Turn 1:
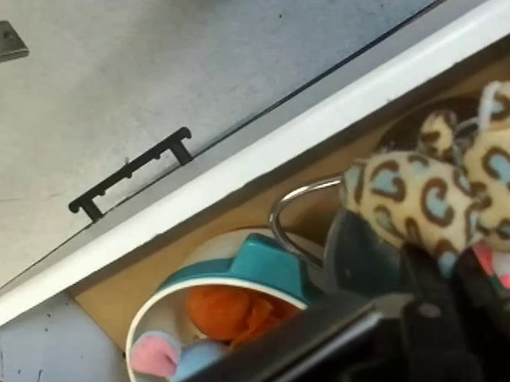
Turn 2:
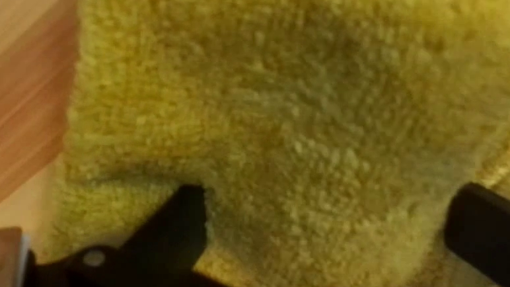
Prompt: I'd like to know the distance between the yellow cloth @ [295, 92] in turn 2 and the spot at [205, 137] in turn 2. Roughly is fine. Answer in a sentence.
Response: The distance separating the yellow cloth @ [295, 92] in turn 2 and the spot at [205, 137] in turn 2 is roughly 0.03 m.

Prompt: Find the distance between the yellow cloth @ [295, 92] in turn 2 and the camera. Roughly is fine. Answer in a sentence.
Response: The camera sees the yellow cloth @ [295, 92] in turn 2 at a depth of 0.12 m.

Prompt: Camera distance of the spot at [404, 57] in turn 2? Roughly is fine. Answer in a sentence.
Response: From the lens, the spot at [404, 57] in turn 2 is about 0.11 m away.

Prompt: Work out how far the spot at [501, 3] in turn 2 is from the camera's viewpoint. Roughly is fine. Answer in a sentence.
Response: Along the camera's viewing axis, the spot at [501, 3] in turn 2 is 0.11 m out.

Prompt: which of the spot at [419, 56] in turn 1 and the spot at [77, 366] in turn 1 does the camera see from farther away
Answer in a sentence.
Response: Between the spot at [419, 56] in turn 1 and the spot at [77, 366] in turn 1, the one lying at greater depth is the spot at [77, 366] in turn 1.

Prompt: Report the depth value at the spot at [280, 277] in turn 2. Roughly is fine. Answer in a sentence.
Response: Looking through the camera, the spot at [280, 277] in turn 2 is about 0.14 m away.

